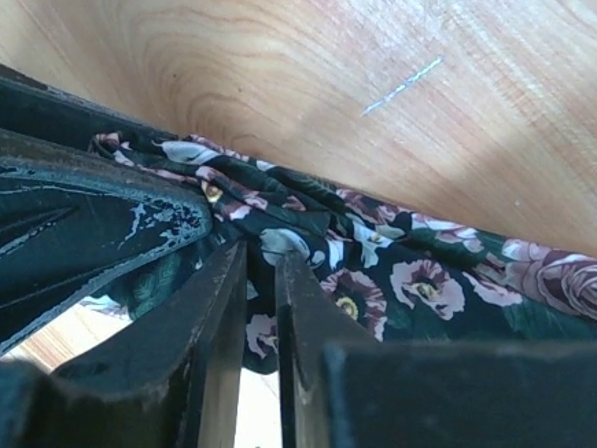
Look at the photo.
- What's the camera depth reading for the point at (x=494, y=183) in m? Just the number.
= 0.138
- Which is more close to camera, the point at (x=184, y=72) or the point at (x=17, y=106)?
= point at (x=17, y=106)
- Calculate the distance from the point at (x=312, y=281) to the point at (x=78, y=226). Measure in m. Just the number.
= 0.054
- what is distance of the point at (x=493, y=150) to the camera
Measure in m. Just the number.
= 0.135
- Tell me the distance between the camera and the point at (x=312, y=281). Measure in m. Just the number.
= 0.118
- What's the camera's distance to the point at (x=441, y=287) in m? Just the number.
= 0.139
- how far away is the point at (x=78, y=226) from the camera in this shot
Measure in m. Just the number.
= 0.129
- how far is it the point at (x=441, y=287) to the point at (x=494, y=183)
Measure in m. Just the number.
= 0.027
